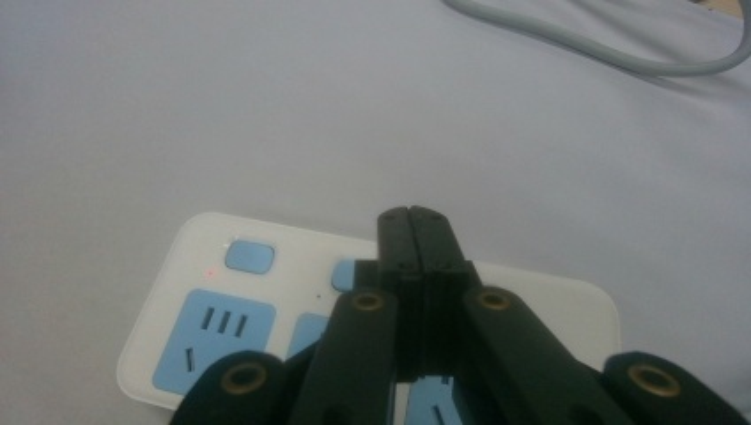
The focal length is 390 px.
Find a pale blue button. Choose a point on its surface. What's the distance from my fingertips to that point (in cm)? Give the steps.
Where the fingertips would meet: pixel (405, 242), depth ≈ 11.2 cm
Pale blue button: pixel (248, 259), depth ≈ 14.3 cm
Ahead = object depth − fingertip depth = 14.3 − 11.2 = 3.1 cm
Right of the fingertips ≈ -5.6 cm
Down from the fingertips ≈ 0.9 cm
Straight-line distance = √(ahead² + right² + down²) = √(3.1² + (-5.6)² + 0.9²) = 6.5 cm
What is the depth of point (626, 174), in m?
0.188
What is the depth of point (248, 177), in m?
0.192
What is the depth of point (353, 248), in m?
0.144
